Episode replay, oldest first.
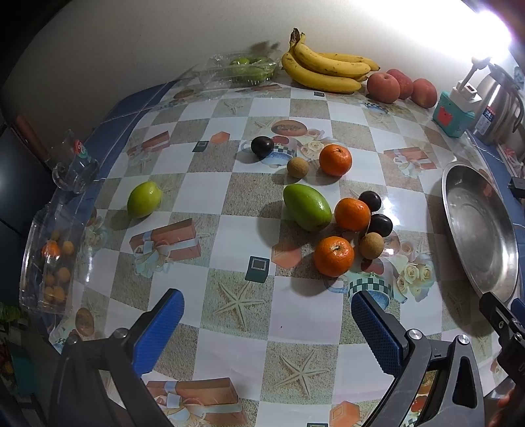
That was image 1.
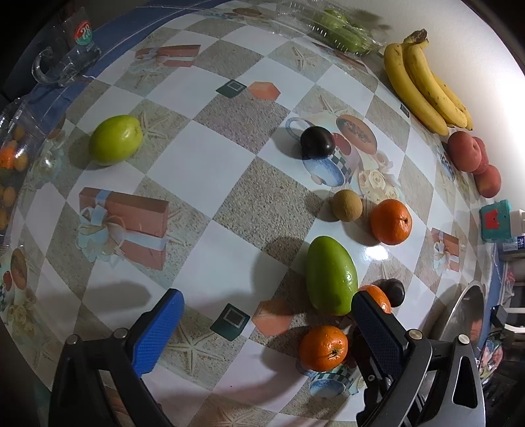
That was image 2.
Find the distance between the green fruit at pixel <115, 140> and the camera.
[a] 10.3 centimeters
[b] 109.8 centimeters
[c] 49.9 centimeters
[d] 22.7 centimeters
a
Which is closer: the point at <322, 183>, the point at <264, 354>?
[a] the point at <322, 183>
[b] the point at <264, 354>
b
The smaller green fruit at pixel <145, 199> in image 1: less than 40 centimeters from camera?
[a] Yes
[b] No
a
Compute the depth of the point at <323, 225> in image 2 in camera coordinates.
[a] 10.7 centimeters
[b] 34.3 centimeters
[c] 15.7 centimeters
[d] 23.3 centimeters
c
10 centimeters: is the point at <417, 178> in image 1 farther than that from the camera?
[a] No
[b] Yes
b
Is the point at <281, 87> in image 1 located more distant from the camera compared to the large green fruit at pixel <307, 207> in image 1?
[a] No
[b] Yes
b
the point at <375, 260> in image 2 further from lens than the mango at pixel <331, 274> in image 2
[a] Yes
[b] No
a
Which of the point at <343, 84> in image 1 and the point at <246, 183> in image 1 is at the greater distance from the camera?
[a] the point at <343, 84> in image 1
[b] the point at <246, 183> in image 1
a
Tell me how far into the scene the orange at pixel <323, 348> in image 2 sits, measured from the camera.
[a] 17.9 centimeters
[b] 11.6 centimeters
b
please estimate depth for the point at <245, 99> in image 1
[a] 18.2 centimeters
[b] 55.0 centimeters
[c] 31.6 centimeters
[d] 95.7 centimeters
c
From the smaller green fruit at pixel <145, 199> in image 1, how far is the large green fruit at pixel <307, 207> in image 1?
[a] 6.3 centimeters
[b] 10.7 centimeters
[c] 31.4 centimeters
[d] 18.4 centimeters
d
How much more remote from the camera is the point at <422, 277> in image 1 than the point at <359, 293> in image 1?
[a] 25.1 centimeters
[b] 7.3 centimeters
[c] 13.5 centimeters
b
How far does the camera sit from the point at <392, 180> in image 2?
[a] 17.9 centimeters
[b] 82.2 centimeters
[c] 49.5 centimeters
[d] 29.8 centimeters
a
